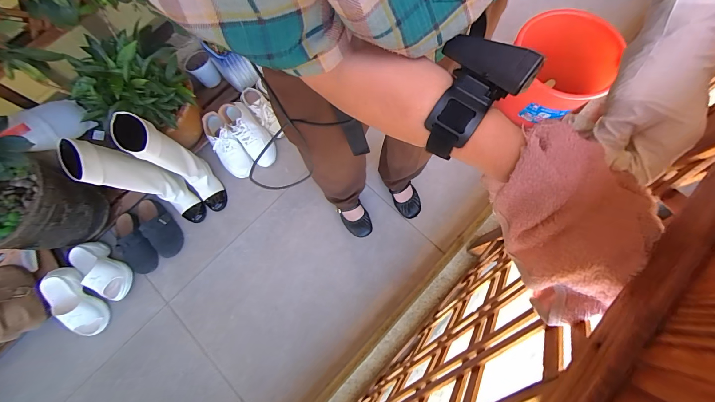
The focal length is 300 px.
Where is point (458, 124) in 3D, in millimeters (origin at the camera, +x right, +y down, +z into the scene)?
(76, -58, 228)

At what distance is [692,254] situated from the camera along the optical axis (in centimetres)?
18.3

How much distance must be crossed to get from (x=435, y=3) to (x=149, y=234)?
1.195m

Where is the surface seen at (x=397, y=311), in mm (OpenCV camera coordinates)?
(125, 346, 942)

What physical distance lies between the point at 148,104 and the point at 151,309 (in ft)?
2.241

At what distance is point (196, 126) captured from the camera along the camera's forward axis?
3.830ft

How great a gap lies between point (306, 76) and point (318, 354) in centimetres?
95.9

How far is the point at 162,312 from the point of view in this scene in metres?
1.043

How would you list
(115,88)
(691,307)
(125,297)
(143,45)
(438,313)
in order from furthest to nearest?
(125,297) > (143,45) > (115,88) > (438,313) > (691,307)

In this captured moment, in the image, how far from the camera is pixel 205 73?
49.41 inches

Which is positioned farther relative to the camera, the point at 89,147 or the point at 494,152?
the point at 89,147

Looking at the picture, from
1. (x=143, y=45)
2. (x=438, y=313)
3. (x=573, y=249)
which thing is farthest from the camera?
(x=143, y=45)

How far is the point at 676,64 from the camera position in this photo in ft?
0.652

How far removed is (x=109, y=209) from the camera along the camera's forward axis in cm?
110.7

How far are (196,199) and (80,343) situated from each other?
1.971 ft

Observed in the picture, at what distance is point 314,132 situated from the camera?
0.506 m

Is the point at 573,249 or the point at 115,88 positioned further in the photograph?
the point at 115,88

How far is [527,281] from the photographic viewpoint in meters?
0.236

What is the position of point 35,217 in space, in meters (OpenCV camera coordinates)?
(-0.908, 0.046, 0.851)

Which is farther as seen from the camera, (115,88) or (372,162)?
(372,162)

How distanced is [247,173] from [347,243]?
1.516 feet

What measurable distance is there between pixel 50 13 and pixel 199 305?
2.929 feet

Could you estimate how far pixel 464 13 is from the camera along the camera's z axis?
0.217 metres
